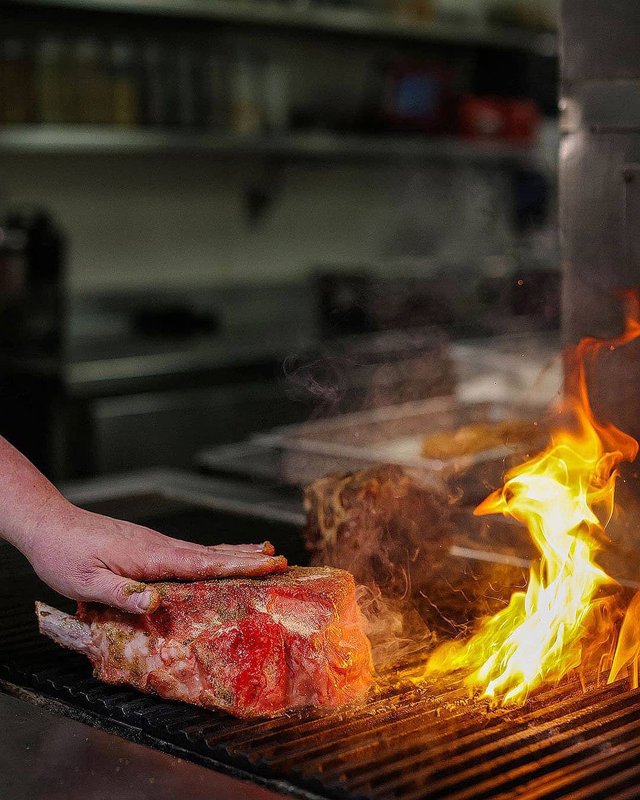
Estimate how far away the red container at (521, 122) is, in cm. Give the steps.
Endpoints: (523, 100), (523, 144)
Actual span ≈ 23.2 cm
Span in the image = 144 − 100 = 44 px
Focal length ≈ 1190 px
Depth = focal length × actual span ÷ span in the image = 1190 × 23.2 ÷ 44 = 627.5 cm
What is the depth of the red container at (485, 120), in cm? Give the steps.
Endpoints: (458, 117), (506, 117)
Actual span ≈ 24.8 cm
Span in the image = 506 − 458 = 48 px
Depth = focal length × actual span ÷ span in the image = 1190 × 24.8 ÷ 48 = 614.8 cm
